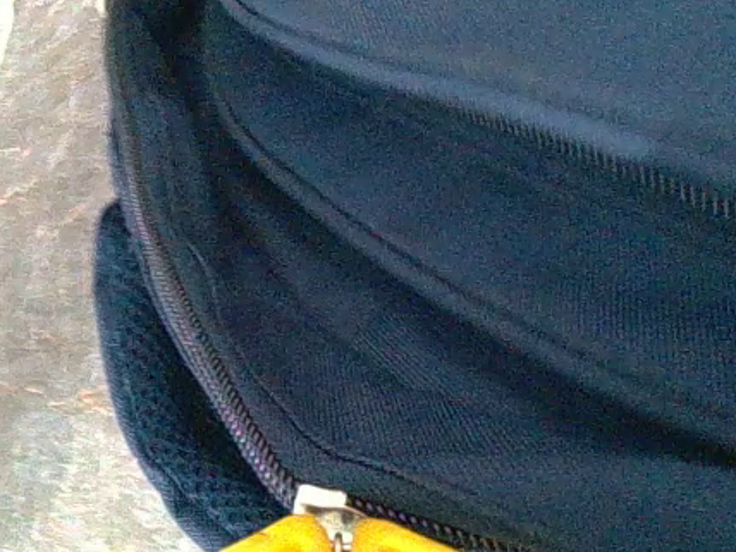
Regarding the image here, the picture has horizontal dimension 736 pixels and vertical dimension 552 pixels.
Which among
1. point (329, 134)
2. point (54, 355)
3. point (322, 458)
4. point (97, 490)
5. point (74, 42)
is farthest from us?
point (74, 42)

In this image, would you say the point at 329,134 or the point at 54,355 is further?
the point at 54,355

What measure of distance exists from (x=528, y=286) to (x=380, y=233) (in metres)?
0.035

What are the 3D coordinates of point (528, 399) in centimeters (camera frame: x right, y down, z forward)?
(3.1, 2.4, 13.1)

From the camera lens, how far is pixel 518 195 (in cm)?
14.4

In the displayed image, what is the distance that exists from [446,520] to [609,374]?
0.041 metres

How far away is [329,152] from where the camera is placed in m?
0.164

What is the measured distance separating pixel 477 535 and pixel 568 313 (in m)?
0.046

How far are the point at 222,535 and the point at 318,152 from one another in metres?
0.090

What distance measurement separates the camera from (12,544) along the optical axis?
1.013 ft

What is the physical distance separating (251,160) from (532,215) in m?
0.072

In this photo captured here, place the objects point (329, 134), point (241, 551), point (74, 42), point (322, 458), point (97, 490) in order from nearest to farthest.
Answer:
1. point (241, 551)
2. point (322, 458)
3. point (329, 134)
4. point (97, 490)
5. point (74, 42)

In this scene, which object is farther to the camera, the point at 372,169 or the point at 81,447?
the point at 81,447

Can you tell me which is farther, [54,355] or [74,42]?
[74,42]

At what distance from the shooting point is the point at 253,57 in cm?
18.2

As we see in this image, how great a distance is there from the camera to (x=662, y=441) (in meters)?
0.123

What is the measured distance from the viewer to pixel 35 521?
0.305 metres

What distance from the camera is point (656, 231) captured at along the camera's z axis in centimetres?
12.9

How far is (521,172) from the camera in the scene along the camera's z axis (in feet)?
0.474

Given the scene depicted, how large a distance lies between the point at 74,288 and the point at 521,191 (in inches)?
10.22

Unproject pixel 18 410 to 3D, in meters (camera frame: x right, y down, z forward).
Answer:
(-0.177, 0.068, 0.331)

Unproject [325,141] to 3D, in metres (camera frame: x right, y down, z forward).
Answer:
(-0.010, -0.033, 0.166)

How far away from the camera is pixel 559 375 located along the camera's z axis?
0.129 m
